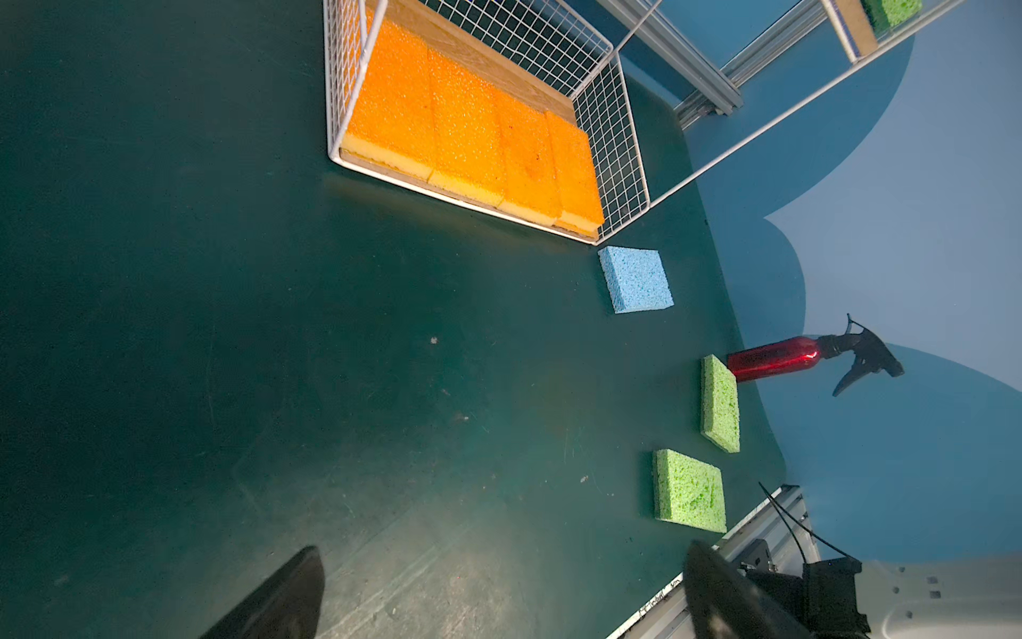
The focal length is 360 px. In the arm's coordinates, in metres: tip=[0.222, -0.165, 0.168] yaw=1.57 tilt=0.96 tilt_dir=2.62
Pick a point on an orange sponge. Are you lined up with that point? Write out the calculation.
Orange sponge: at (470, 158)
Spot straight below the gripper: (345, 522)
Offset right in the image ≈ 0.056 m
Offset up in the image ≈ 0.263 m
Image right, in the arm's axes = (cos(yaw), sin(yaw)) = (cos(1.57), sin(1.57)) = (0.001, 1.000)
Image up, in the arm's axes = (-sin(yaw), cos(yaw)) = (-1.000, 0.001)
Move = offset right * image right + offset up * image up = 0.056 * (0.001, 1.000) + 0.263 * (-1.000, 0.001) = (-0.263, 0.056) m
Target = tip + move = (0.222, -0.165) + (-0.263, 0.056) = (-0.041, -0.109) m
Length of the move = sqrt((-0.263)^2 + 0.056^2) = 0.269 m
Lined up (within 0.02 m)? 0.269 >= 0.02, so no
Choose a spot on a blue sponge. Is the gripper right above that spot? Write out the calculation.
Blue sponge: at (633, 269)
Spot straight below the gripper: (345, 522)
Offset right in the image ≈ 0.309 m
Offset up in the image ≈ 0.260 m
Image right, in the arm's axes = (cos(yaw), sin(yaw)) = (cos(1.57), sin(1.57)) = (0.001, 1.000)
Image up, in the arm's axes = (-sin(yaw), cos(yaw)) = (-1.000, 0.001)
Move = offset right * image right + offset up * image up = 0.309 * (0.001, 1.000) + 0.260 * (-1.000, 0.001) = (-0.260, 0.309) m
Target = tip + move = (0.222, -0.165) + (-0.260, 0.309) = (-0.038, 0.144) m
Length of the move = sqrt((-0.260)^2 + 0.309^2) = 0.404 m
Lined up (within 0.02 m)? 0.404 >= 0.02, so no
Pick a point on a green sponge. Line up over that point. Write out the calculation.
Green sponge: at (686, 486)
Spot straight below the gripper: (345, 522)
Offset right in the image ≈ 0.356 m
Offset up in the image ≈ 0.017 m
Image right, in the arm's axes = (cos(yaw), sin(yaw)) = (cos(1.57), sin(1.57)) = (0.001, 1.000)
Image up, in the arm's axes = (-sin(yaw), cos(yaw)) = (-1.000, 0.001)
Move = offset right * image right + offset up * image up = 0.356 * (0.001, 1.000) + 0.017 * (-1.000, 0.001) = (-0.017, 0.356) m
Target = tip + move = (0.222, -0.165) + (-0.017, 0.356) = (0.205, 0.191) m
Length of the move = sqrt((-0.017)^2 + 0.356^2) = 0.356 m
Lined up before the move (within 0.02 m)? 0.356 >= 0.02, so no
